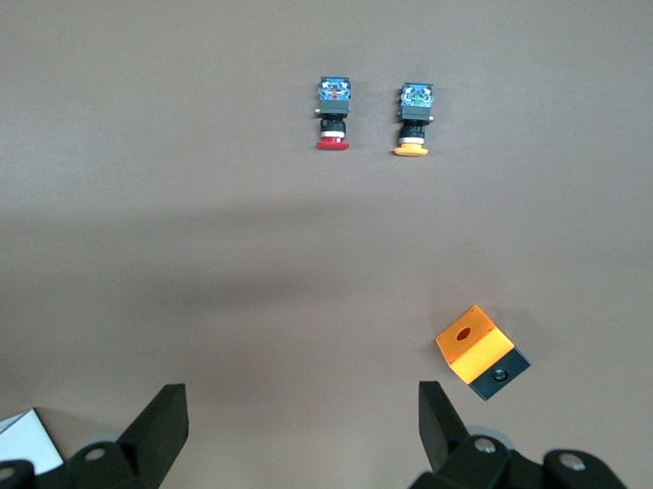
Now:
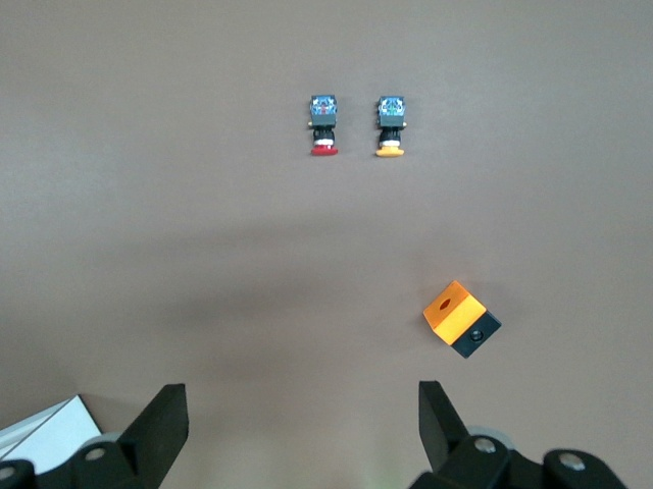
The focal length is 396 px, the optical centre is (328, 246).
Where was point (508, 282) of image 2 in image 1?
[538, 311]
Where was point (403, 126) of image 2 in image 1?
[429, 121]
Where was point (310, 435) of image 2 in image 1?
[297, 468]
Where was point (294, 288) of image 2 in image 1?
[288, 303]
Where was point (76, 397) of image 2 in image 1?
[30, 411]
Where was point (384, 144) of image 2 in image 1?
[404, 140]
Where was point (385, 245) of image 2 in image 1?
[397, 259]
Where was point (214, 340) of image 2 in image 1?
[193, 356]
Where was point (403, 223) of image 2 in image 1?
[420, 235]
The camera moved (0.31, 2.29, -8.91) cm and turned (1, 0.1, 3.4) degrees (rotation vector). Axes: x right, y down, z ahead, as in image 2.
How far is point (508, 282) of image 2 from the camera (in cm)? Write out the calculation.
Match in image 1: (538, 311)
Lens distortion: small
With the camera's turn undone = (538, 311) rotated by (-1, -0.1, -3.4) degrees = (541, 305)
Shift in x = 541 - 508 = 33 px
Pixels from centre = 541 - 328 = 213 px
Depth = (focal length * move right - pixels from centre * move ahead) / shift = (396 * 0.31 - 213 * (-8.91)) / 33 = (122.76 - (-1897.83)) / 33 = 2020.59 / 33 = 61.2 cm
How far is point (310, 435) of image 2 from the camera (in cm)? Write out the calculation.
Match in image 1: (297, 468)
Lens distortion: small
With the camera's turn undone = (297, 468) rotated by (-1, -0.1, -3.4) degrees = (310, 479)
Shift in y = 479 - 435 = 44 px
Pixels from centre = 479 - 246 = 233 px
Depth = (focal length * move down - pixels from centre * move ahead) / shift = (396 * 2.29 - 233 * (-8.91)) / 44 = (906.84 - (-2076.03)) / 44 = 2982.87 / 44 = 67.8 cm
